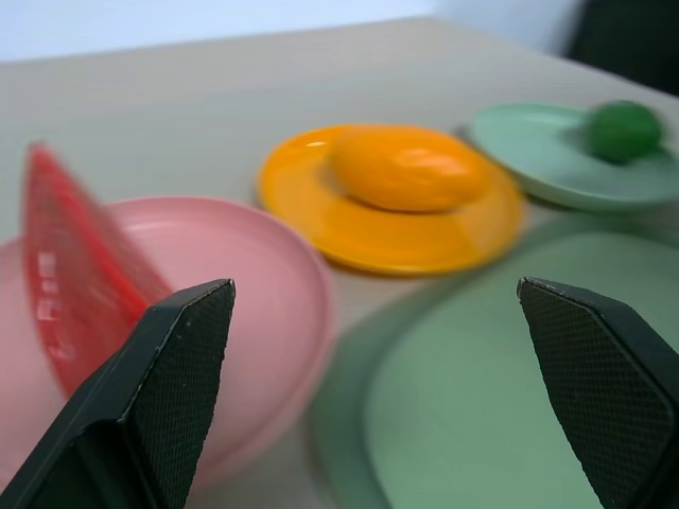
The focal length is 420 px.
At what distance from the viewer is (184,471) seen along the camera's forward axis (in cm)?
7.2

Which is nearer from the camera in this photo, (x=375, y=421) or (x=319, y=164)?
(x=375, y=421)

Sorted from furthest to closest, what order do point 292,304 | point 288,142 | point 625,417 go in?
point 288,142 → point 292,304 → point 625,417

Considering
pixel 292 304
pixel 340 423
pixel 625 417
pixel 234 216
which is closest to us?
pixel 625 417

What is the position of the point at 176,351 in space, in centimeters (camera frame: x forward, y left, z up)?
(7.0, 2.7, -1.6)

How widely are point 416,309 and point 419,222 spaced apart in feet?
0.278

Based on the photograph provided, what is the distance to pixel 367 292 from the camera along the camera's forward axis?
235 millimetres

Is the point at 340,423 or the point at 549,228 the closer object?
the point at 340,423

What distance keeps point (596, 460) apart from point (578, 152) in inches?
15.79

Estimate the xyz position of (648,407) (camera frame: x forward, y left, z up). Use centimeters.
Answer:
(6.0, -4.5, -2.2)

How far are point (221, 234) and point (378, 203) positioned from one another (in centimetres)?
11.2

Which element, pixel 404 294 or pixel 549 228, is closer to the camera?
pixel 404 294

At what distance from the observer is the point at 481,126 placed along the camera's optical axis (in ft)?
1.354

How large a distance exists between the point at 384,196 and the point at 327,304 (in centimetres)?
11.4

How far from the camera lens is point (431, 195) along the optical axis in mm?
293

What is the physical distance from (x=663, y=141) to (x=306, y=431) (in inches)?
15.99

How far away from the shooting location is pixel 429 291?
240 millimetres

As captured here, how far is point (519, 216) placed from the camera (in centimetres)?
29.2

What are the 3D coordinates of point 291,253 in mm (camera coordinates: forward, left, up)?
(246, 28, 1)

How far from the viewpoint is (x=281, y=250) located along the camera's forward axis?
24.8cm

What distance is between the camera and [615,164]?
385mm

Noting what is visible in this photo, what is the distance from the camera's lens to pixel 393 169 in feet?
0.937

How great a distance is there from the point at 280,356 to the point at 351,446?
5.1cm
